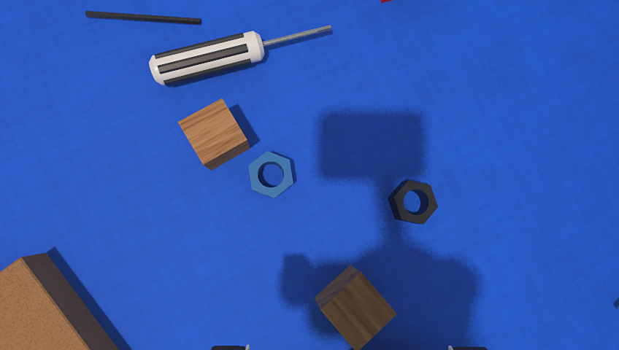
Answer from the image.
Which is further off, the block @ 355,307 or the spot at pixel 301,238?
spot at pixel 301,238

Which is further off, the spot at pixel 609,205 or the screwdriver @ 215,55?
spot at pixel 609,205

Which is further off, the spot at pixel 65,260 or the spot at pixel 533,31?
spot at pixel 533,31

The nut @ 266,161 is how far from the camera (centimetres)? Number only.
23.0

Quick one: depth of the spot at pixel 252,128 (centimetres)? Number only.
24.5

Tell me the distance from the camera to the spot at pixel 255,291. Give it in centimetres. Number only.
23.4

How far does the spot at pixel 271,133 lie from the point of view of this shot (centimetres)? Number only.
24.6

